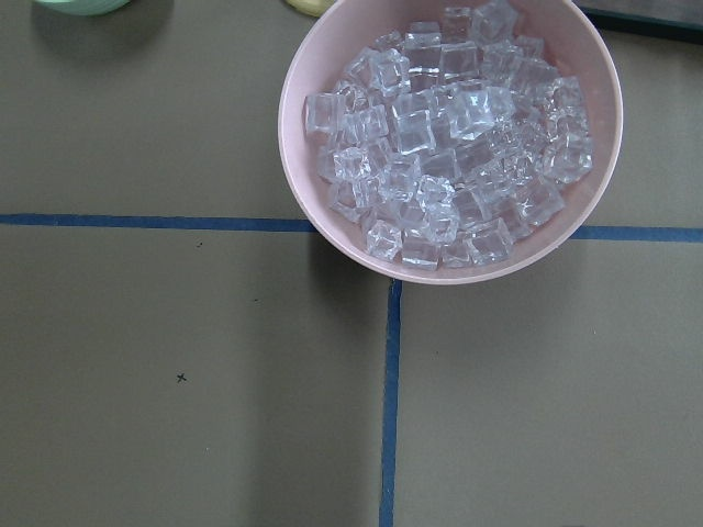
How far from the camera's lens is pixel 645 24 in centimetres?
38.4

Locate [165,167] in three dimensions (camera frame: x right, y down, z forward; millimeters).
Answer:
(-158, -80, 428)

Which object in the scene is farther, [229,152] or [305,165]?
[229,152]

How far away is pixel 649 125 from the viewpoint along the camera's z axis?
384 millimetres

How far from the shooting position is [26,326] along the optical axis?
16.81 inches

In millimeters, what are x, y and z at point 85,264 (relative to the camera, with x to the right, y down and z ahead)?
(-225, 2, 427)

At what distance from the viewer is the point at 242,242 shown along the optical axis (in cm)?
41.3

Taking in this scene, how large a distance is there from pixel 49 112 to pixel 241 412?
311 millimetres

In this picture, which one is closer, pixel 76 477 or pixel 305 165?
pixel 305 165

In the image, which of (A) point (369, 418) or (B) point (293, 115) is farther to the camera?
(A) point (369, 418)

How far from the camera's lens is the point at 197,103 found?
16.94 inches

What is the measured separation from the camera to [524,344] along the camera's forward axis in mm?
378

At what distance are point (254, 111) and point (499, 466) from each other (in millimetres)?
338

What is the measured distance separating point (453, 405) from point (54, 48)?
1.508 ft

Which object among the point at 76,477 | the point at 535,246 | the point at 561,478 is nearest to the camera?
the point at 535,246

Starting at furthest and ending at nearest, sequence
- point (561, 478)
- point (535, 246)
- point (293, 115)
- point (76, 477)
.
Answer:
point (76, 477) > point (561, 478) > point (293, 115) > point (535, 246)

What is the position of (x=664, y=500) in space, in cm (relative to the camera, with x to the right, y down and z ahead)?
(21.9, 16.8, 35.6)

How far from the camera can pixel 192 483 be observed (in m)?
0.396

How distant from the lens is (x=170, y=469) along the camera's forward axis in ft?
1.310

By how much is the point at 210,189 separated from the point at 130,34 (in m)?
0.161

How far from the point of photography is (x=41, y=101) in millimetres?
448

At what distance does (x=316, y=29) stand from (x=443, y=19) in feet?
0.301

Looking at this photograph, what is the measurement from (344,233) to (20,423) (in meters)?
0.319
